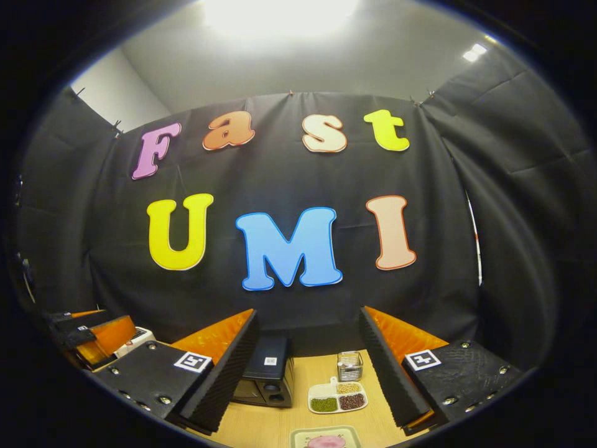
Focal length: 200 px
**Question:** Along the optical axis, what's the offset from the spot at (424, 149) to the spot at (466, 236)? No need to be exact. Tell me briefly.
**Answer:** Something like -13 centimeters.

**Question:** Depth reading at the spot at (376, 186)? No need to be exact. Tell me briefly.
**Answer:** Around 73 centimeters.

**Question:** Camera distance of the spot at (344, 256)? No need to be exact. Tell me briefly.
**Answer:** Roughly 67 centimeters from the viewpoint.

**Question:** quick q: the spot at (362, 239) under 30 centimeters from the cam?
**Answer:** No.

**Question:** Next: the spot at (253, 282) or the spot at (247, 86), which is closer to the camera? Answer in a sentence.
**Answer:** The spot at (253, 282) is the nearer one.

